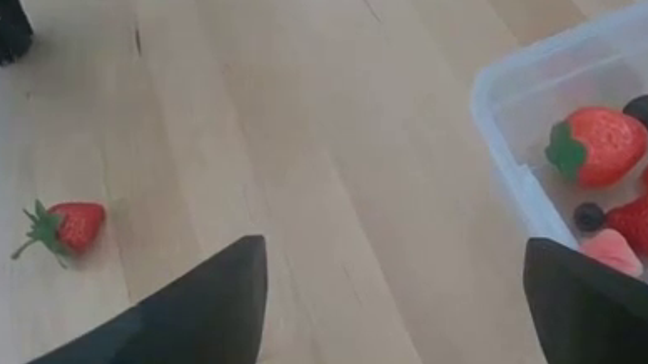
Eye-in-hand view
Tearing strips off a print of this image starting at its top, which of the red strawberry at column 598, row 141 or the dark berry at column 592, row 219 is torn away first?
A) the dark berry
B) the red strawberry

B) the red strawberry

Compared with the dark berry, does the red strawberry at column 598, row 141 have more room between it and the photo's top edge?
A) yes
B) no

B) no

After spinning the image a full circle, would the dark berry lie right or left of centre?
A) left
B) right

B) right

